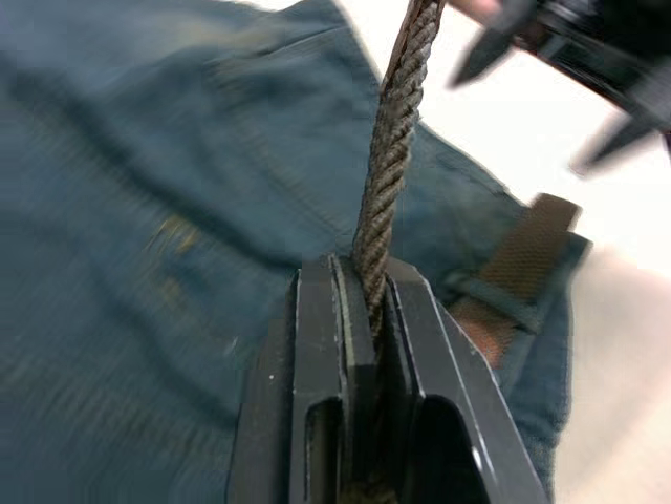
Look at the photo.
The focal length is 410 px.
Which is nearer in depth, the spot at 66,161 or the spot at 142,413? Reply in plain English.
Comparing the spot at 66,161 and the spot at 142,413, the smaller distance from the camera belongs to the spot at 142,413.
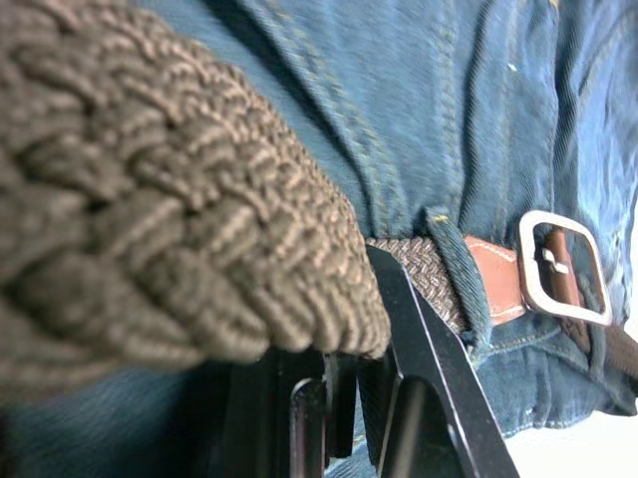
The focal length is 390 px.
Which is nearer in depth, the spot at 364,154 or the spot at 165,213? Reply in plain English.
Comparing the spot at 364,154 and the spot at 165,213, the smaller distance from the camera belongs to the spot at 165,213.
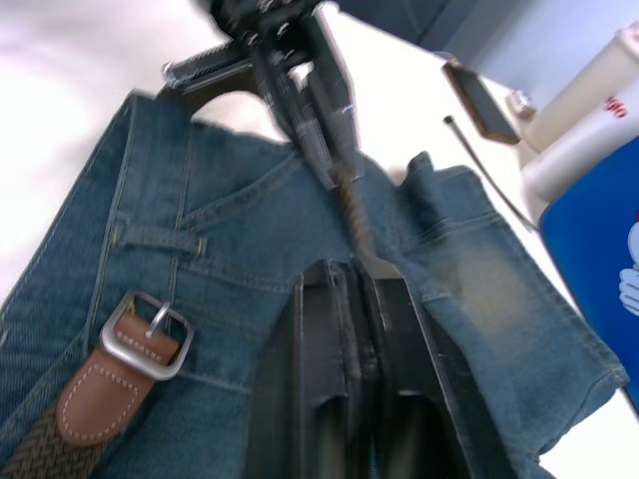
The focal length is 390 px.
Which is nearer in depth, the spot at 509,200 or the spot at 147,192? Reply in plain English.
Comparing the spot at 509,200 and the spot at 147,192, the smaller distance from the camera belongs to the spot at 147,192.
